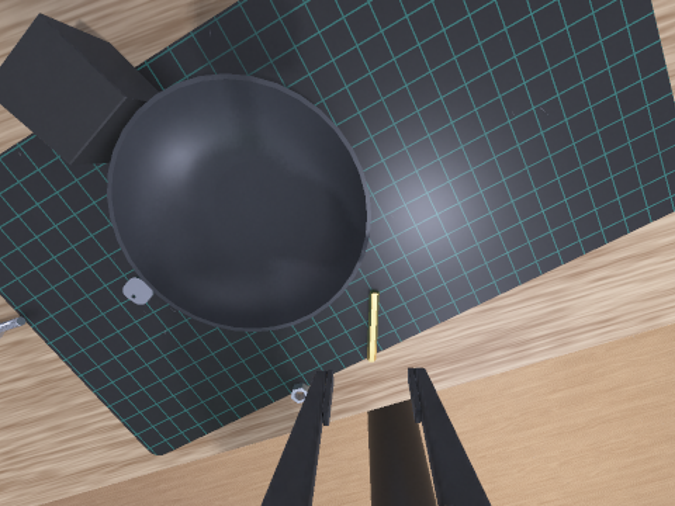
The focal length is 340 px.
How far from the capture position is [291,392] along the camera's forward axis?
34.7cm

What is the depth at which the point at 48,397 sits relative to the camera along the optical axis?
362 millimetres

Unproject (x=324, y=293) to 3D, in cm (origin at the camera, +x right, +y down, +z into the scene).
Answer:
(-0.9, 3.2, 27.2)

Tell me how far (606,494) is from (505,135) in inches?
66.86

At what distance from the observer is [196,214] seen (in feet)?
0.954

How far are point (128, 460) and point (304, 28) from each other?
0.450m

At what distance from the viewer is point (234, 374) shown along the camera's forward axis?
0.344 m

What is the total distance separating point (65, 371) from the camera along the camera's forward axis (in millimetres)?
352

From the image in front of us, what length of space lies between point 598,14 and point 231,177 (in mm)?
304

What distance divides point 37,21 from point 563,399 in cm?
147.6

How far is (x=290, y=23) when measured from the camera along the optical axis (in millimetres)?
251

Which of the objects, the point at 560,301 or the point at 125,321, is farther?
the point at 125,321

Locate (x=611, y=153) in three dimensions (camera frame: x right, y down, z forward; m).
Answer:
(0.227, -0.082, 0.262)

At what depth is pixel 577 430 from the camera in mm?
1160

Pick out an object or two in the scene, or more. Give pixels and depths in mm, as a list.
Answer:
- block [69, 90]: 219 mm
- bowl [239, 203]: 289 mm
- nut [296, 390]: 336 mm
- key [137, 291]: 319 mm

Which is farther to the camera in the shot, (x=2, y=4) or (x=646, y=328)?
(x=646, y=328)

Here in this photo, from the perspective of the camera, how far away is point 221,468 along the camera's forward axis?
128.2 centimetres
